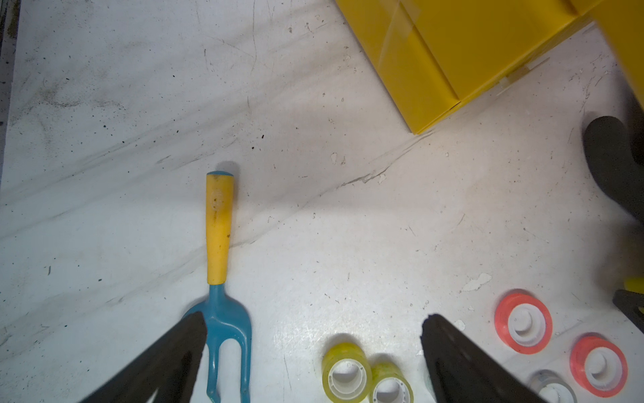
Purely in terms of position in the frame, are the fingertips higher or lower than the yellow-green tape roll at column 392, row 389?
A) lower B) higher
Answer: B
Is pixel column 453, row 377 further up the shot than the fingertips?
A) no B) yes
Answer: A
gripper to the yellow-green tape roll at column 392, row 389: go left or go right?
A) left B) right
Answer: B
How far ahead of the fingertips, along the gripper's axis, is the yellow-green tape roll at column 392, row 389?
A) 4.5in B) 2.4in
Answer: B
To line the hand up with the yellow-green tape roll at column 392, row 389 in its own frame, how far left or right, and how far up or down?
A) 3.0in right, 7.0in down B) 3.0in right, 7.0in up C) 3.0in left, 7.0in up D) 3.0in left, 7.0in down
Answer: A
